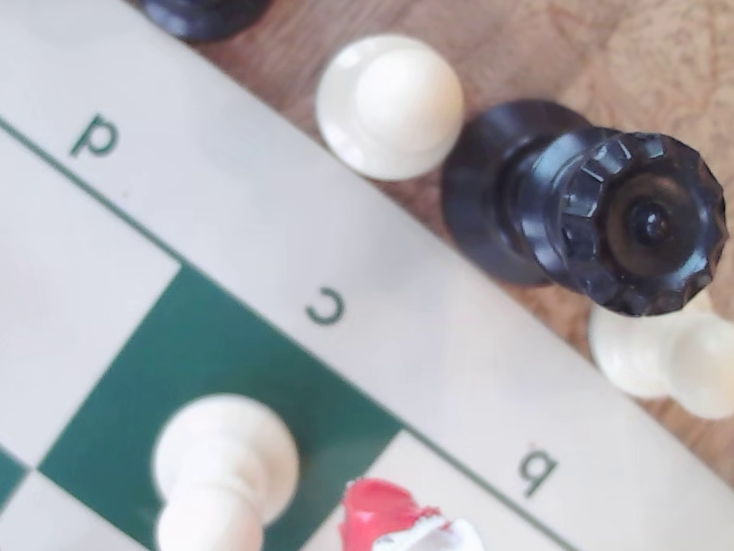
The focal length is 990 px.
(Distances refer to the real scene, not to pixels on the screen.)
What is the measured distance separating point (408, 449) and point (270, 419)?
0.020m

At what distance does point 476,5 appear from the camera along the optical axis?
0.413ft

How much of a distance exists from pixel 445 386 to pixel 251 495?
0.033m

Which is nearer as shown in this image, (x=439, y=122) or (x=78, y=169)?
(x=439, y=122)

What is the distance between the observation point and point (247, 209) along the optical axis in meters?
0.126

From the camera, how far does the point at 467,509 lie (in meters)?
0.134

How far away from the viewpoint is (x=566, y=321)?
0.432 ft

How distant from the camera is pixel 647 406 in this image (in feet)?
0.440

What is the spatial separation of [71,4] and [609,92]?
73mm

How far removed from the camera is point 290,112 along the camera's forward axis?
0.415ft

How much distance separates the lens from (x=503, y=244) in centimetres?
11.8

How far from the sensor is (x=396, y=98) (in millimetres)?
97

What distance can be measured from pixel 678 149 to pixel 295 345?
6.5cm

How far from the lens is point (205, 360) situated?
12.9 centimetres

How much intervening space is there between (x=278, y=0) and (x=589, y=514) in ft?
0.275

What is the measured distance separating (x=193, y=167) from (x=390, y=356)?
36 mm

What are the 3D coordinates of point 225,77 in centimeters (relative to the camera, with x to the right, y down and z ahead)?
(-1.8, -2.6, 12.4)

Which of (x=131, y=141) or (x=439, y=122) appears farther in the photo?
(x=131, y=141)

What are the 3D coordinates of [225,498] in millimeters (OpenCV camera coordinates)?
(-16, 25, 107)

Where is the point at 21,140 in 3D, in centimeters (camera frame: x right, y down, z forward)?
(-4.5, -1.8, 12.3)
